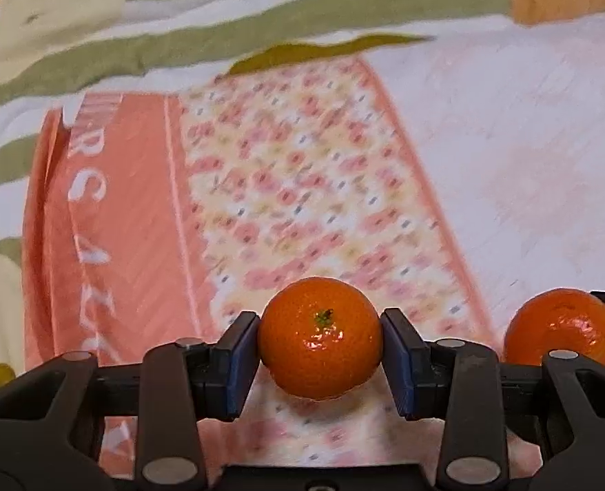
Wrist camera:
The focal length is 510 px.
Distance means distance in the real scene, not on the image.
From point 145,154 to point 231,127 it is 2 in.
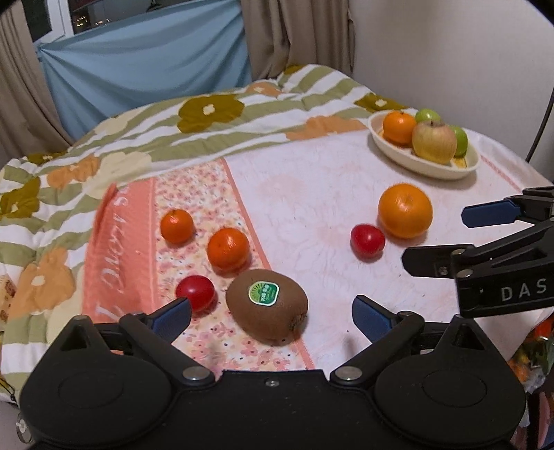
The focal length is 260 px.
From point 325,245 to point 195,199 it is 7 in.
